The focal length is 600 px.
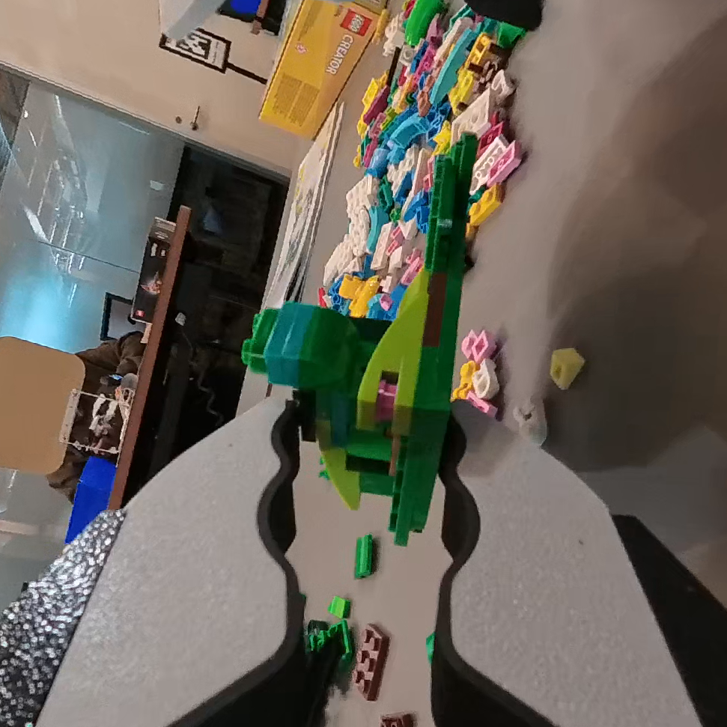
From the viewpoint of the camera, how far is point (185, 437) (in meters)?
1.81

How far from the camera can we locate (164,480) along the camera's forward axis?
0.10 meters

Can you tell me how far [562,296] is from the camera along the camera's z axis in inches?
7.08

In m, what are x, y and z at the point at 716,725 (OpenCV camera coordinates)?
(0.038, 0.039, 0.060)

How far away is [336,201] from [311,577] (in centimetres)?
30.5

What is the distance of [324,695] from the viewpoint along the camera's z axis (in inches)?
9.33

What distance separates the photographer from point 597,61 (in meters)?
0.20

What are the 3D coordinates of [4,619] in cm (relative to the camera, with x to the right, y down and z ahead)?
(-4.5, 3.2, 7.1)

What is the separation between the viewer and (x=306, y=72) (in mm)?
588

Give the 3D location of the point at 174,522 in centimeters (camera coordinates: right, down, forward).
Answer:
(-2.9, 2.5, 8.8)

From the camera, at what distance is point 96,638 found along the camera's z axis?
69 millimetres

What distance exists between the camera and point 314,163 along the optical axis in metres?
0.62

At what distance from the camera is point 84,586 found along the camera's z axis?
7.6 cm
